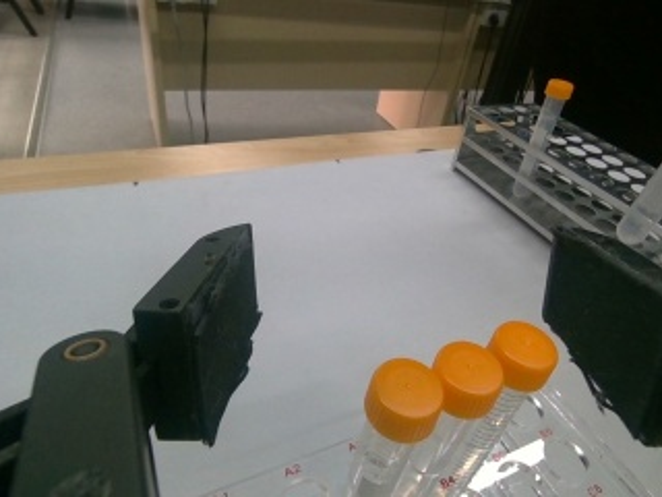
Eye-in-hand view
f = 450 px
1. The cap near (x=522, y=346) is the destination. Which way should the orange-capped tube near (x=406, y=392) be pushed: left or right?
right
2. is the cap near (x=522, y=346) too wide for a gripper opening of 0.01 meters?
yes
